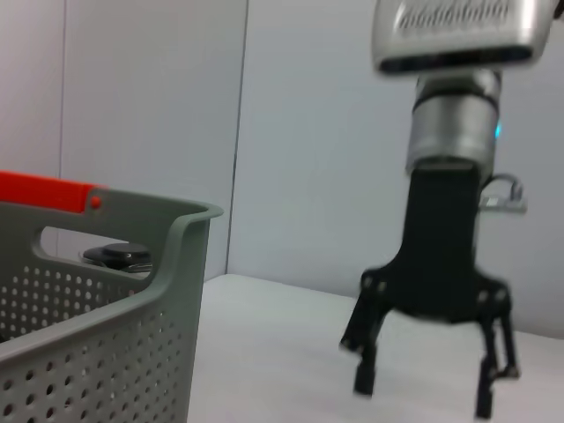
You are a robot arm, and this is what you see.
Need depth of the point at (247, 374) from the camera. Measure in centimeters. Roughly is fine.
That's 54 cm.
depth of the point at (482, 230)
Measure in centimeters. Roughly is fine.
79 cm.
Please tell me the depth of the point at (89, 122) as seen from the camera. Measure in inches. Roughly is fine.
Roughly 22 in.
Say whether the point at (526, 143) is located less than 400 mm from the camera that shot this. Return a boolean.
false
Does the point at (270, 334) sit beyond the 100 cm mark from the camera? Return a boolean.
false
